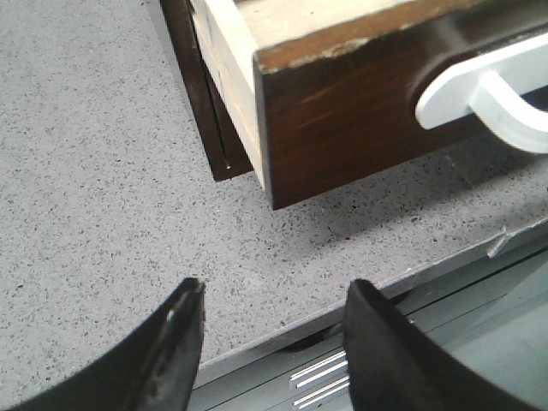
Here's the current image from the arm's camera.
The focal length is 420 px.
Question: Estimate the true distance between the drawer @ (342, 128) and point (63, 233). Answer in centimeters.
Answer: 24.9 cm.

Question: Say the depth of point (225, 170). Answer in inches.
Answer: 12.5 in.

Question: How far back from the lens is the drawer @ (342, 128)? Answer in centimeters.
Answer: 14.1 cm.

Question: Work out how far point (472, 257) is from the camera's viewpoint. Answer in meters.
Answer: 0.302 m.

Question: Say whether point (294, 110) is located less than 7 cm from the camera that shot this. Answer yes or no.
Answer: No.

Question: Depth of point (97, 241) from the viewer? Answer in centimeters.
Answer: 30.4 cm.

